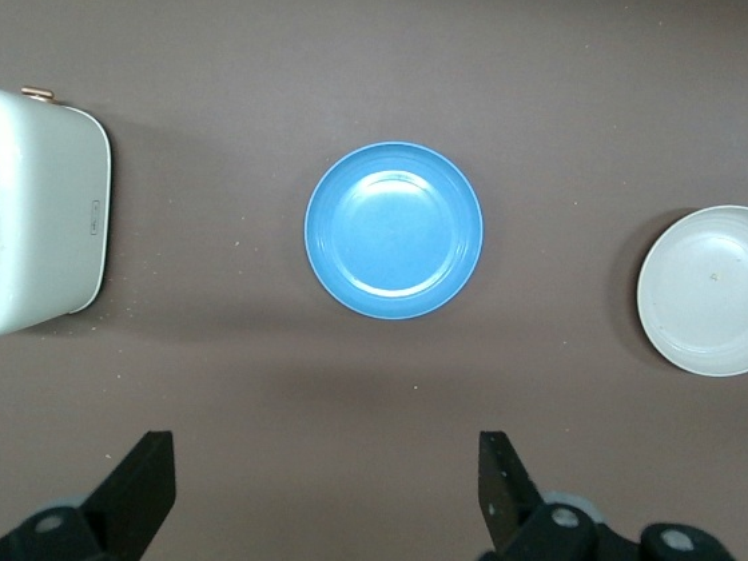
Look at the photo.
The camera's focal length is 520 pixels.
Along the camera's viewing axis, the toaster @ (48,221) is 18.7 in out.
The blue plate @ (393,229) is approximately 7.8 in in width.
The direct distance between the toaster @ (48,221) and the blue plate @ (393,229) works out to 13.6 in.
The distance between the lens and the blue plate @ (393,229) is 23.4 in.
